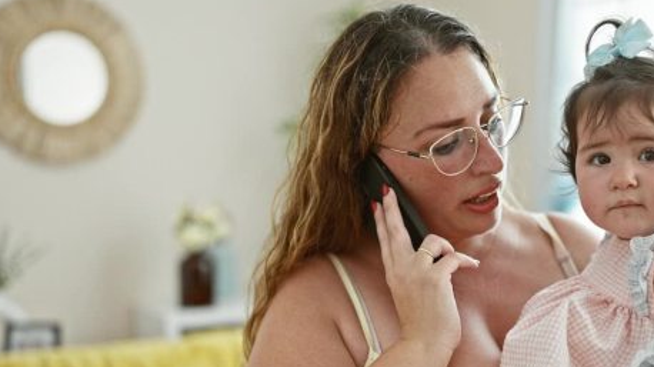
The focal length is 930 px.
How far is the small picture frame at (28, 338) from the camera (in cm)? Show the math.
Opposite edges: (3, 336), (62, 333)
Actual span ≈ 23.0 cm
Span in pixels = √((62 - 3)² + (336 - 333)²) = 59 px
Distance = focal length · actual span / span in pixels = 930 · 23.0 / 59 = 362.5 cm
